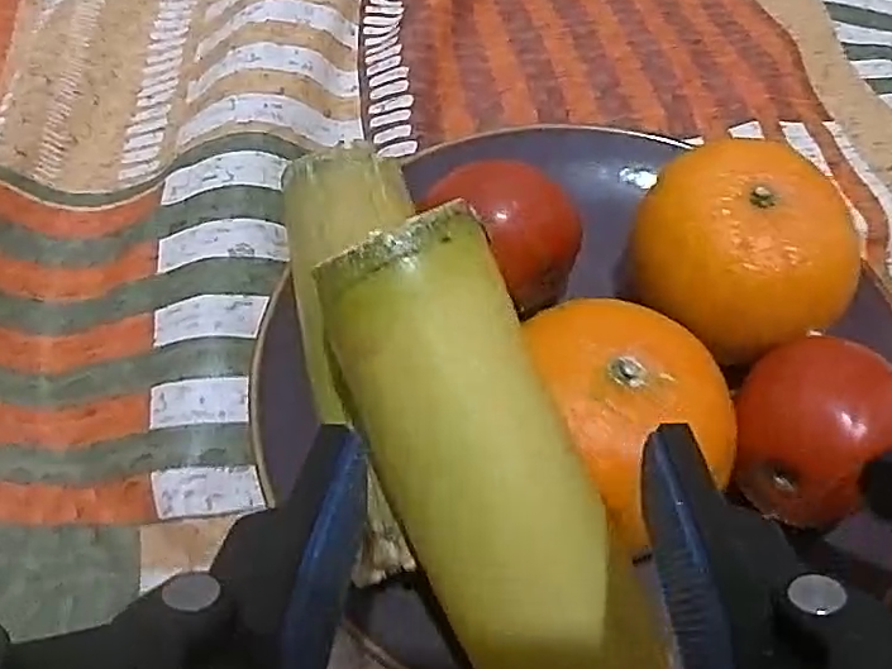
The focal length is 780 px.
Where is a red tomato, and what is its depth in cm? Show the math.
Position in the image: (530, 223)
Edge pixels: (458, 168), (567, 277)
Apparent size = sqrt((567 - 458)**2 + (277 - 168)**2) = 154 px
Actual size ~ 4.3 cm
Distance from the camera = focal length * actual size / apparent size = 780 * 4.3 / 154 = 21.8 cm
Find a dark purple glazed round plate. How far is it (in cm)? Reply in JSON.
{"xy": [607, 171], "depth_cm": 25.5}
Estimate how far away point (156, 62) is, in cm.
27.7
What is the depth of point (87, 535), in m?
0.17
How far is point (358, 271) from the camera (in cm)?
14.0
